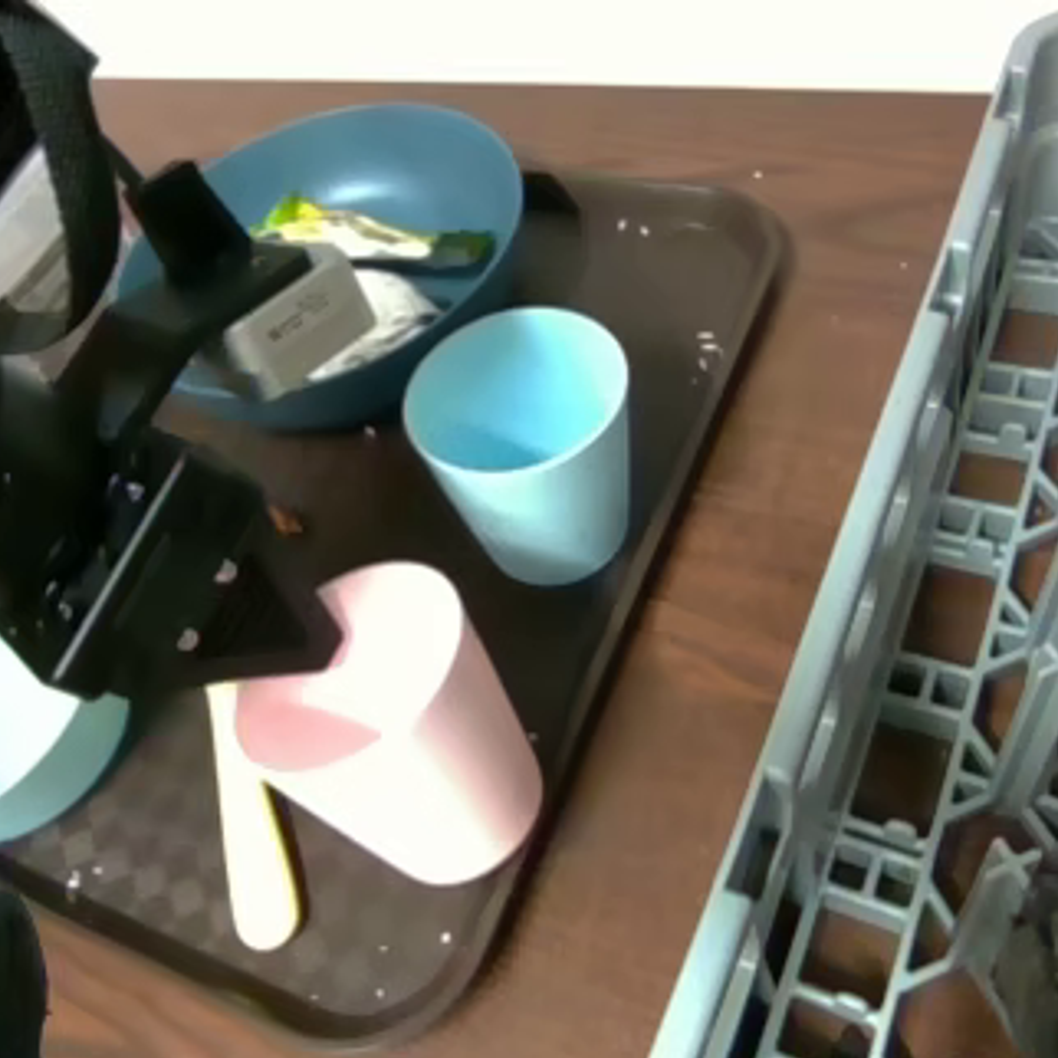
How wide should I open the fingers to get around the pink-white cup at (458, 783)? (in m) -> 0.071 metres
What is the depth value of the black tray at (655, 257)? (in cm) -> The camera is 50.2 centimetres from the black tray at (655, 257).
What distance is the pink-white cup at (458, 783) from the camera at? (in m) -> The depth is 0.313 metres.
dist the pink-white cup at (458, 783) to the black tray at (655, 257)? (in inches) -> Just about 11.7 inches.
